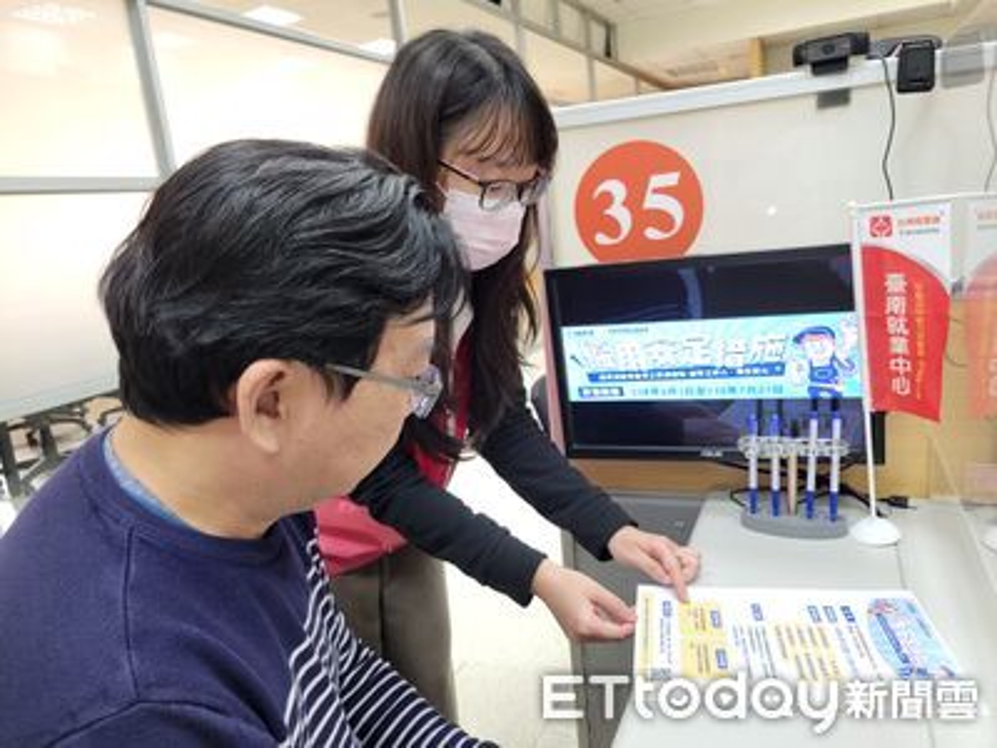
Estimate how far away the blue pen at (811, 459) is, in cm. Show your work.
Opposite edges: (815, 400), (809, 518)
True size parallel to the image plane ≈ 15.3 cm
Size in pixels = √((815 − 809)² + (518 − 400)²) = 118 px
Focal length ≈ 750 px
Distance = focal length × true size / size in pixels = 750 × 15.3 / 118 = 97.2 cm
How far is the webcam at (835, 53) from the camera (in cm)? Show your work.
Opposite edges: (792, 61), (869, 47)
True size parallel to the image plane ≈ 10.3 cm
Size in pixels = √((869 − 792)² + (61 − 47)²) = 78 px
Distance = focal length × true size / size in pixels = 750 × 10.3 / 78 = 99.0 cm
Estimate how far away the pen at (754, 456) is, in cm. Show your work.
Opposite edges: (753, 411), (753, 514)
True size parallel to the image plane ≈ 13.8 cm
Size in pixels = 514 − 411 = 103 px
Distance = focal length × true size / size in pixels = 750 × 13.8 / 103 = 100.5 cm
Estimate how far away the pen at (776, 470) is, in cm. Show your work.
Opposite edges: (776, 413), (775, 515)
True size parallel to the image plane ≈ 13.6 cm
Size in pixels = √((776 − 775)² + (515 − 413)²) = 102 px
Distance = focal length × true size / size in pixels = 750 × 13.6 / 102 = 100.0 cm
